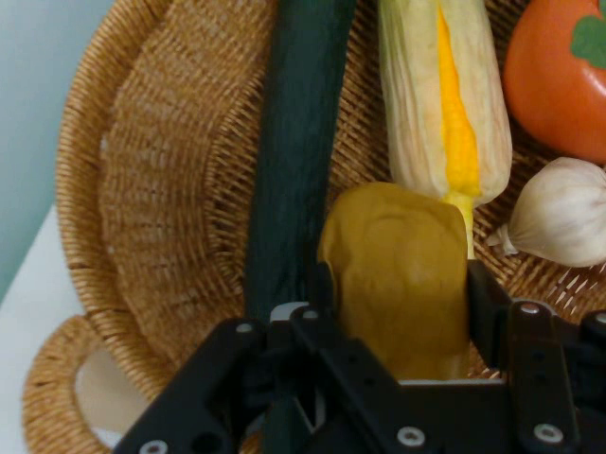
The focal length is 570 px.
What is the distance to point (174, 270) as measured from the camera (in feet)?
0.958

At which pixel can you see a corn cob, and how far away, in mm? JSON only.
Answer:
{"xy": [444, 95], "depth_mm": 254}

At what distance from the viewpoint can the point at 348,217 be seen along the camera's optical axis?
19.1 cm

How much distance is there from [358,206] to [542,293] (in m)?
0.136

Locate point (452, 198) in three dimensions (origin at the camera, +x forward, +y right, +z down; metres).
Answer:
(0.252, 0.065, -0.012)

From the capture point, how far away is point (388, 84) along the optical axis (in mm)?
273

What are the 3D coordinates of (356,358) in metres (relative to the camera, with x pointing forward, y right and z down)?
(0.117, 0.011, 0.027)

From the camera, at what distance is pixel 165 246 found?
0.295 m

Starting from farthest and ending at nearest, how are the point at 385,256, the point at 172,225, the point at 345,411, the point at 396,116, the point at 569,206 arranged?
the point at 172,225, the point at 396,116, the point at 569,206, the point at 385,256, the point at 345,411

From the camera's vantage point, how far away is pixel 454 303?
0.570 ft

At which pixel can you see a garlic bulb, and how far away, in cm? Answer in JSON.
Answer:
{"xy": [562, 213], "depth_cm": 24.2}

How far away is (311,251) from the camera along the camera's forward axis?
0.254 metres

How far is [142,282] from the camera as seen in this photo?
276 mm

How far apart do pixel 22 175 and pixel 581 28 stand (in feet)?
1.002

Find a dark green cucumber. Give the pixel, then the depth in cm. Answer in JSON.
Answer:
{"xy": [298, 143], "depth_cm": 26.3}

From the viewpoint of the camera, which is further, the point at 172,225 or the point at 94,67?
the point at 172,225

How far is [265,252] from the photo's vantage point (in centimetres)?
25.6

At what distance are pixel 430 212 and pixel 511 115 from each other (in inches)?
4.60

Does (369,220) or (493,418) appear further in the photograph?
(369,220)

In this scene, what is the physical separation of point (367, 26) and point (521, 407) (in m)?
0.251
